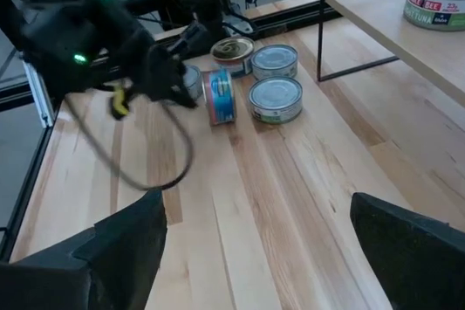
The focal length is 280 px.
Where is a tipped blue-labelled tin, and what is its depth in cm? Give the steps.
Pixel: (220, 95)
Edges: (215, 70), (222, 123)
Apparent span = √((222 − 215)² + (123 − 70)²) = 53 px
Physical span ≈ 8.4 cm
Distance = focal length × physical span / apparent span = 280 × 8.4 / 53 = 44.4 cm
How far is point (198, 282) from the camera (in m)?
0.306
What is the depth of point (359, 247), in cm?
30.2
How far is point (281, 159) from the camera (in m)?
0.401
